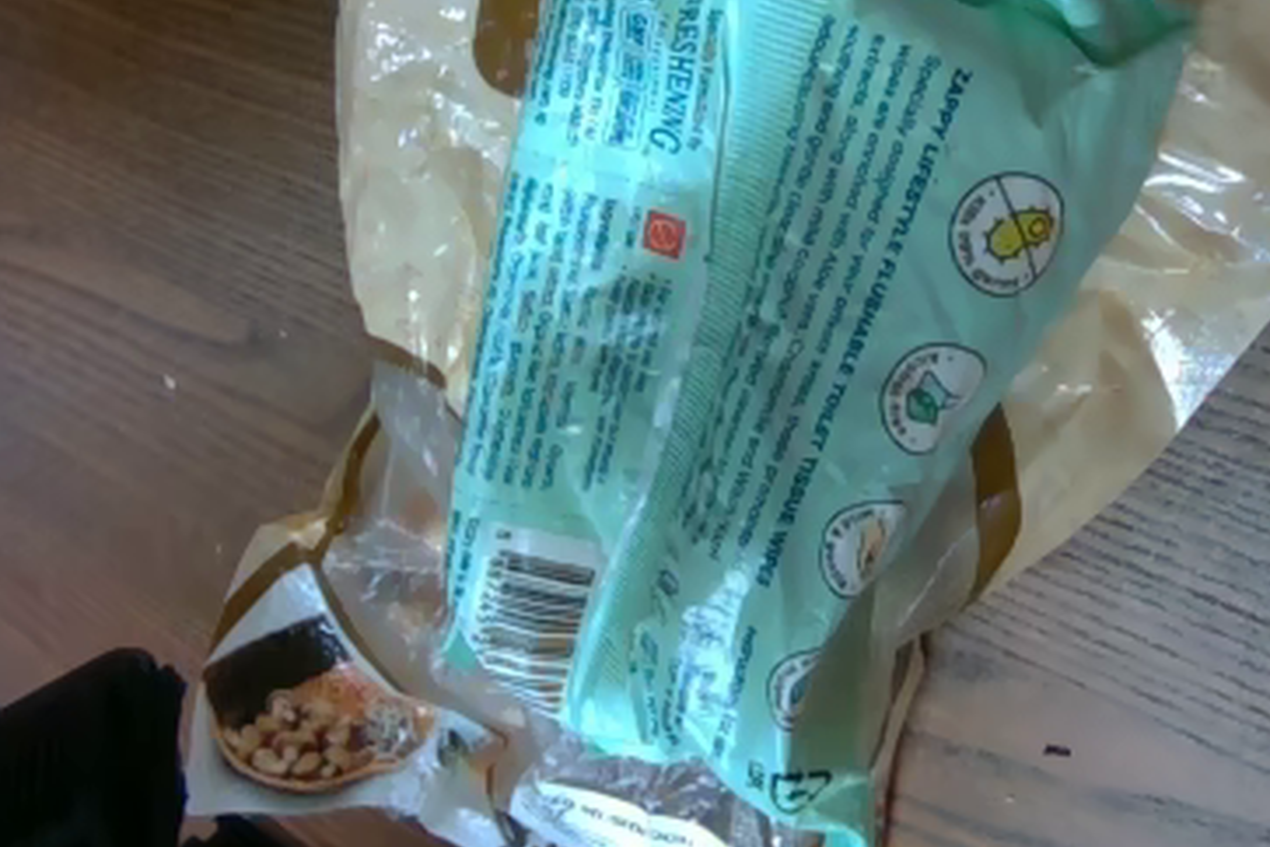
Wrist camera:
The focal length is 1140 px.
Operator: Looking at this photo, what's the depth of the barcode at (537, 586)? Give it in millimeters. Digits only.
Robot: 150
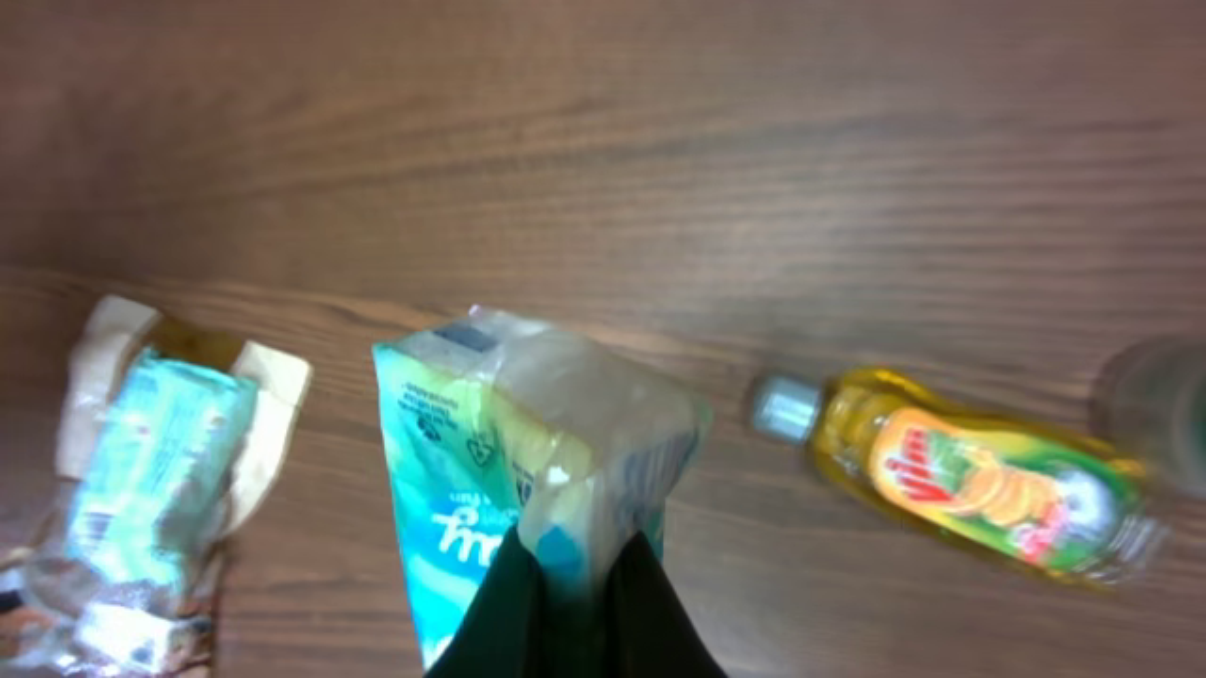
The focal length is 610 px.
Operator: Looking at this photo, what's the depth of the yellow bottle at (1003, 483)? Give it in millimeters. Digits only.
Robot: 242
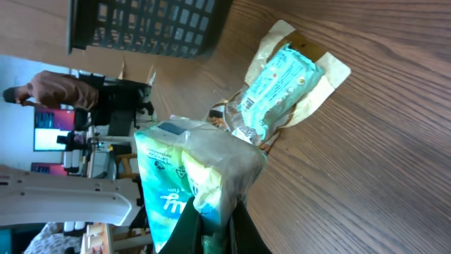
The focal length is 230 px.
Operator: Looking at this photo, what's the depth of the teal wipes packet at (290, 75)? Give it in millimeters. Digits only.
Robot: 295
